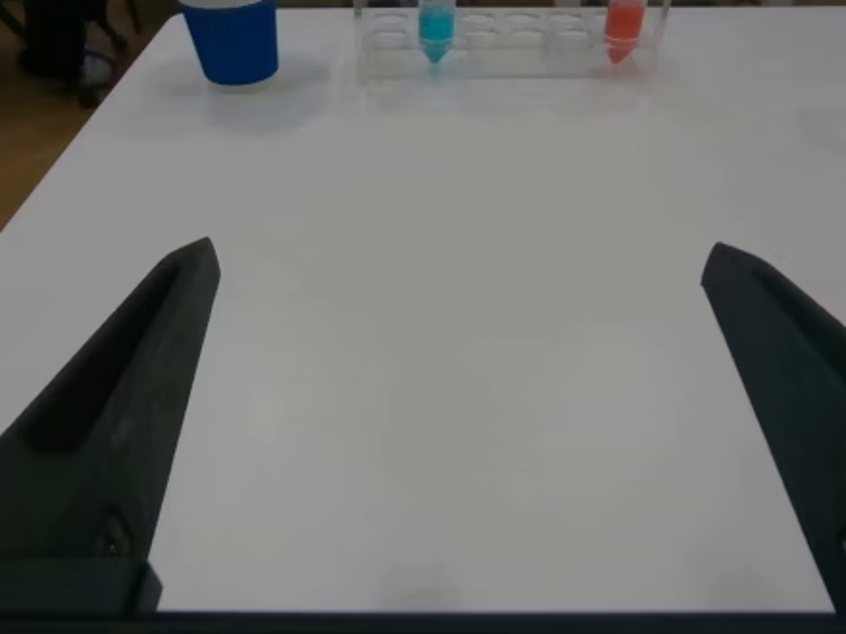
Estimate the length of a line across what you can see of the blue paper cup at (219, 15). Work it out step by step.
Actual span: about 6.2 cm
Edges: (185, 17), (273, 13)
Span in pixels = sqrt((273 - 185)^2 + (17 - 13)^2) = 88 px
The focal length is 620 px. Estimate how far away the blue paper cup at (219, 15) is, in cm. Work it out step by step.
Depth = focal length * actual span / span in pixels = 620 * 6.2 / 88 = 43.7 cm
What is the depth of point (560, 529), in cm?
23.1
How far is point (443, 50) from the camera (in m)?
0.484
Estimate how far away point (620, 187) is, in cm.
39.1
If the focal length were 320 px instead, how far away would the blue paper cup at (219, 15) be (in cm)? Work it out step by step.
Depth = focal length * actual span / span in pixels = 320 * 6.2 / 88 = 22.5 cm
